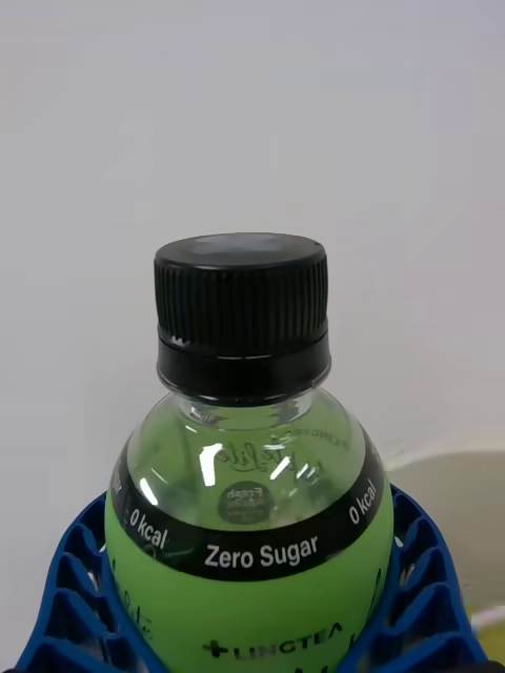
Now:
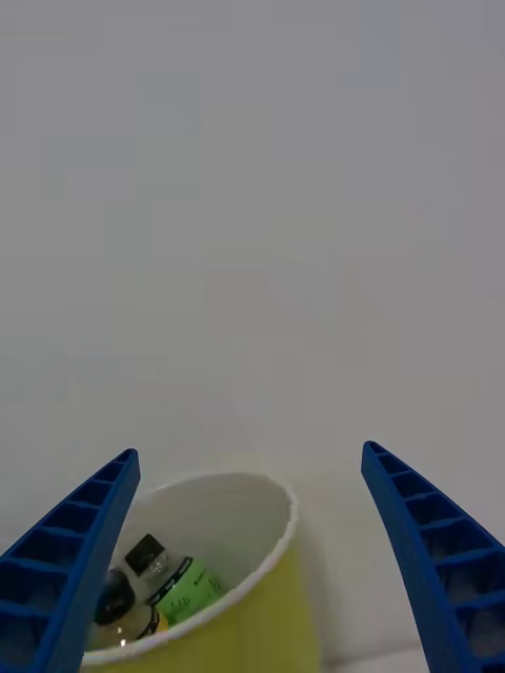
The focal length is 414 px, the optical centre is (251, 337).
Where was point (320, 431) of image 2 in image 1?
out of view
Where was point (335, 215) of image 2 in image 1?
out of view
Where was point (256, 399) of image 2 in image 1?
[477, 367]
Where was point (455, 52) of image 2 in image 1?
out of view
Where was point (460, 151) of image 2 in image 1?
out of view
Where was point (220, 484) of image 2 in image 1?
[447, 463]
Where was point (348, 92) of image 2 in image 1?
out of view
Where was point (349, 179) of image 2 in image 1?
out of view
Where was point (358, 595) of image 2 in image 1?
out of view
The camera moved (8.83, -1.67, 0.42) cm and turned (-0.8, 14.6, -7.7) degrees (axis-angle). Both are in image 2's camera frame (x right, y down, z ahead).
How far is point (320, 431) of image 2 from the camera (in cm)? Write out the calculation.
Match in image 1: out of view, so can't triangulate
Estimated depth ≈ 38.3 cm
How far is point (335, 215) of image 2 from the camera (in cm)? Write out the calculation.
Match in image 1: out of view, so can't triangulate
Estimated depth ≈ 36.7 cm
